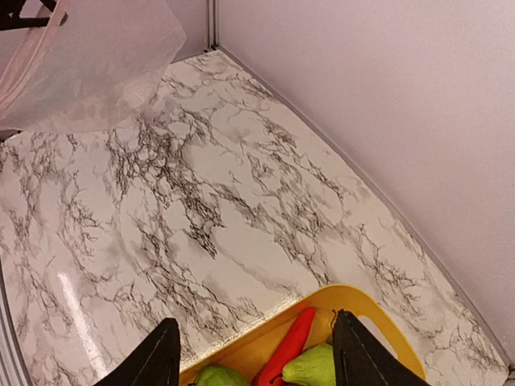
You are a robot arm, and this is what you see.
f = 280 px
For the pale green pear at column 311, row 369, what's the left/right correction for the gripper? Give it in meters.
Right by 0.071 m
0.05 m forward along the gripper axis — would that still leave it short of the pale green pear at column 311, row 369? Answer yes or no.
Yes
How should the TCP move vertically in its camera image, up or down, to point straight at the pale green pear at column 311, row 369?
Down
